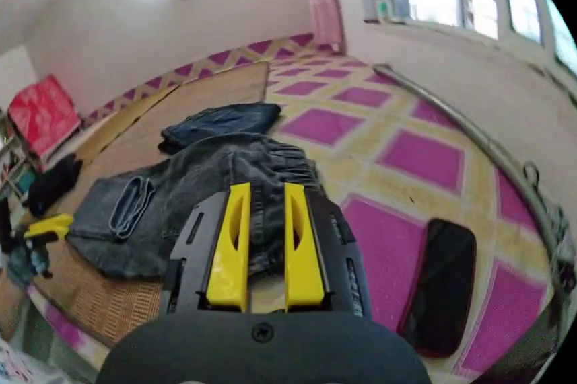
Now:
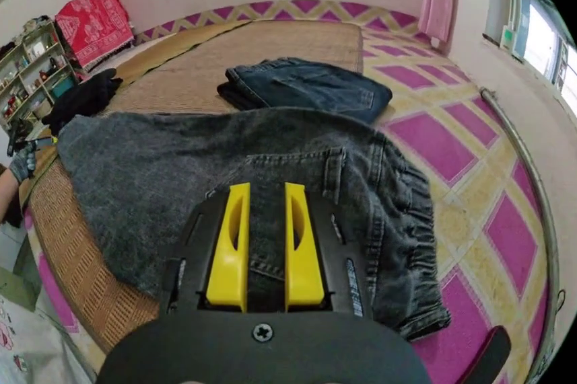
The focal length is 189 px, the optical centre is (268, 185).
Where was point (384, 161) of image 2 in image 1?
[261, 148]
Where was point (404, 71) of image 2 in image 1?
[300, 85]
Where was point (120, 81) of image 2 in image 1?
[81, 162]
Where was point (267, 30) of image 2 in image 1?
[193, 90]
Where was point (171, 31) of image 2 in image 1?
[113, 110]
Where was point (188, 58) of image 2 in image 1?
[133, 130]
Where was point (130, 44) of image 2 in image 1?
[79, 128]
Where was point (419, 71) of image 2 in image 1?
[313, 79]
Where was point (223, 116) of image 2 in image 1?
[166, 161]
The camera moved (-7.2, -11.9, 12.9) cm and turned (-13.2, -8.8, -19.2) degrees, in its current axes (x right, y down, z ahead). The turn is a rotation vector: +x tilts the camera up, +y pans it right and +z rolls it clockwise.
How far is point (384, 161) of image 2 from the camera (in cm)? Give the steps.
Match in image 1: (261, 148)
Lens distortion: too large to triangulate
Estimated depth: about 22.0 cm
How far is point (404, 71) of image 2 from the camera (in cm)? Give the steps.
Match in image 1: (300, 85)
Lens distortion: too large to triangulate
Estimated depth: about 53.0 cm
